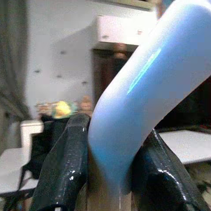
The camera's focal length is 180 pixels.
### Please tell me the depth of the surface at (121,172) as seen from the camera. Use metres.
Estimated at 0.066 metres.

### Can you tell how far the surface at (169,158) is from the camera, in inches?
The surface at (169,158) sits about 2.5 inches away.

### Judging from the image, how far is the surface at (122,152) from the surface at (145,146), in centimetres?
It comes to 1.1 centimetres.

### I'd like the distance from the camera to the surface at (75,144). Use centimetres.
Close to 6.4 centimetres.

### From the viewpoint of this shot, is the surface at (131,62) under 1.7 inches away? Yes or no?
No.

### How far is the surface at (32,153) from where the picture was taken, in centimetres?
Its depth is about 74.1 centimetres.

